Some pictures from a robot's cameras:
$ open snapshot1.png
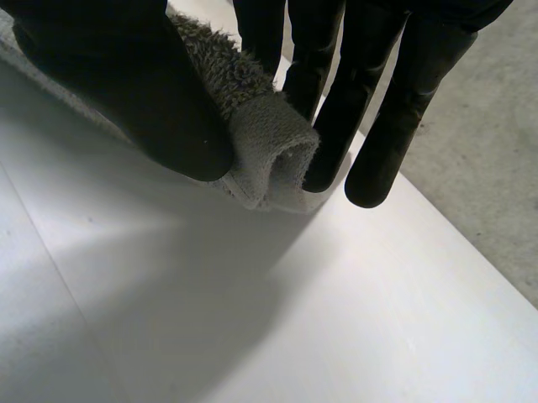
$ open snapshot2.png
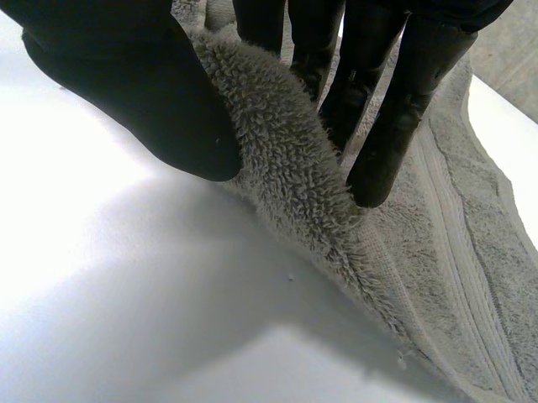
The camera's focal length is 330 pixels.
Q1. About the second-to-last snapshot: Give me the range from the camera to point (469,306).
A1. 400 millimeters

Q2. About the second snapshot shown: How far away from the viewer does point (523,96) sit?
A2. 564 millimeters

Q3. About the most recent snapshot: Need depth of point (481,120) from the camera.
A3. 479 millimeters

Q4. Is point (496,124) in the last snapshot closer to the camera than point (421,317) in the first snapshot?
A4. No

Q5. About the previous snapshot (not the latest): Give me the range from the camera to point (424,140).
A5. 547 millimeters

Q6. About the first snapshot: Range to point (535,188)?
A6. 473 millimeters

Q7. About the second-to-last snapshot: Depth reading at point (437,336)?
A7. 336 millimeters

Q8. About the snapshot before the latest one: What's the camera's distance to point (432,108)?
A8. 532 millimeters

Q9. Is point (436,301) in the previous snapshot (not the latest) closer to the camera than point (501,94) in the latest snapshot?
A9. Yes

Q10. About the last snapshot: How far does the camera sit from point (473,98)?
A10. 533 millimeters

